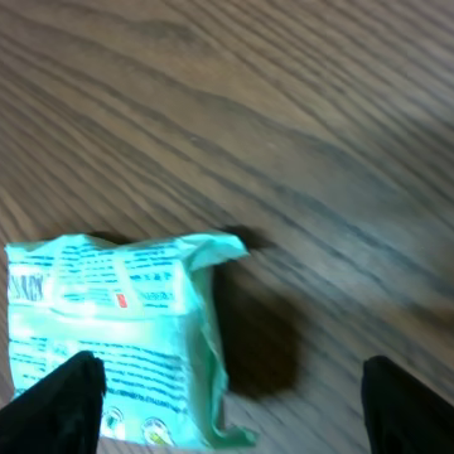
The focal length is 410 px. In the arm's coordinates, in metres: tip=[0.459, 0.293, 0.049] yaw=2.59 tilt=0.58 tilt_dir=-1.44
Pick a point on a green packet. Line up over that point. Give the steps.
Green packet: pixel (107, 298)
Where the gripper would land: (299, 326)
Gap right in the image: about -0.066 m
Gap up in the image: about 0.009 m
Image right, in the arm's axes = (cos(yaw), sin(yaw)) = (cos(2.59), sin(2.59)) = (-0.852, 0.524)
Image up, in the arm's axes = (-sin(yaw), cos(yaw)) = (-0.524, -0.852)
Move = gap right * image right + gap up * image up = -0.066 * (-0.852, 0.524) + 0.009 * (-0.524, -0.852) = (0.052, -0.042) m
Goal = tip + move = (0.459, 0.293) + (0.052, -0.042) = (0.511, 0.251) m
Length of the move = sqrt(0.052^2 + (-0.042)^2) = 0.067 m
Lined up before the move (within 0.02 m)? 0.067 >= 0.02, so no
